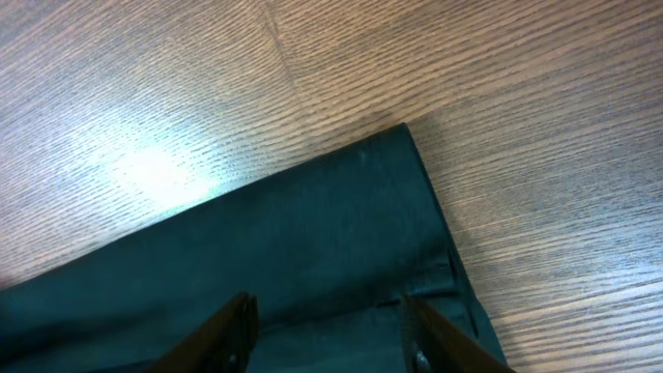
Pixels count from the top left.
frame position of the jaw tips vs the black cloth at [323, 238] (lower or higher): Lower.
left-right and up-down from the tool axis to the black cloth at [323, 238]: Left 0.3 cm, down 3.8 cm.
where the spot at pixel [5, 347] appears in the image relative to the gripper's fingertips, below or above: Below.
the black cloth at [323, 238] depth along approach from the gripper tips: 9.3 cm.
